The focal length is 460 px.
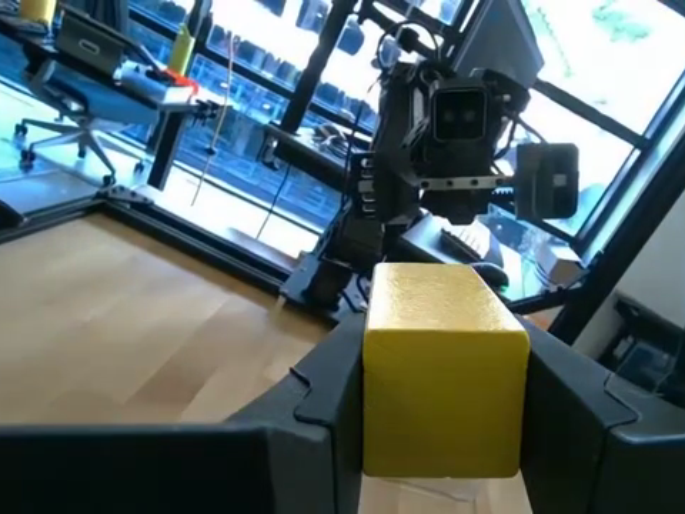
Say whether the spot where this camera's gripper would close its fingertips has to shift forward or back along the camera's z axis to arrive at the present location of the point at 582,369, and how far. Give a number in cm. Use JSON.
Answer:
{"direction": "back", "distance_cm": 3.5}

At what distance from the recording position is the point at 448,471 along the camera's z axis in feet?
0.281

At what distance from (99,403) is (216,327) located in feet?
0.613

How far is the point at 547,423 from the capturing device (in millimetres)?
73

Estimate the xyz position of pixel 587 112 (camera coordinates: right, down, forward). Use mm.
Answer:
(1774, -1053, 3169)

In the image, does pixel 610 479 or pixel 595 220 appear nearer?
pixel 610 479

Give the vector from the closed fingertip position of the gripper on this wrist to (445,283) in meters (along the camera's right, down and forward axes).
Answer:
(0.005, -0.013, 0.010)

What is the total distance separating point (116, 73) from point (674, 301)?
10.937 ft

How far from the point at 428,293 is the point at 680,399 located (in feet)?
2.659

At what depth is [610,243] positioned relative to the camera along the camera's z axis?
0.647 metres

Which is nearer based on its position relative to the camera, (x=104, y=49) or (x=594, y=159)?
(x=104, y=49)

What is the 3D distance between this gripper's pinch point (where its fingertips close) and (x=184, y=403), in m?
0.436

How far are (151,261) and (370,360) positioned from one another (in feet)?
2.184

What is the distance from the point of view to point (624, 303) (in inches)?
116.41

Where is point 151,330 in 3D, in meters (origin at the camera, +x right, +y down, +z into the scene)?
(-0.219, 0.086, 0.559)

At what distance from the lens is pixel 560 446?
68mm

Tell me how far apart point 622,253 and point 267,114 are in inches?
124.40

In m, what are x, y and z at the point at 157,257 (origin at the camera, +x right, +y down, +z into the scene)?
(-0.269, 0.001, 0.710)

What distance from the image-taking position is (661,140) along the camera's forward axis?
3.012 metres

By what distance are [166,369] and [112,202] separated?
365 millimetres

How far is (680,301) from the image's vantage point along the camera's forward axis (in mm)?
2782

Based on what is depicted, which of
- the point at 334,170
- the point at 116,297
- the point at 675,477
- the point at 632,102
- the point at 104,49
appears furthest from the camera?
the point at 632,102

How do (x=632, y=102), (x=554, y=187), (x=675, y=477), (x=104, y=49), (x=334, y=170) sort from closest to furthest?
(x=675, y=477) → (x=554, y=187) → (x=334, y=170) → (x=104, y=49) → (x=632, y=102)

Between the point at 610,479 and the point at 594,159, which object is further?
the point at 594,159

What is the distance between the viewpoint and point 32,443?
3.8cm

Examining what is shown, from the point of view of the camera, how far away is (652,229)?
24.51 inches

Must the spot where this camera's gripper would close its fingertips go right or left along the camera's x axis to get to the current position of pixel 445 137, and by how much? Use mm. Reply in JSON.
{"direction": "right", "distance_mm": 73}
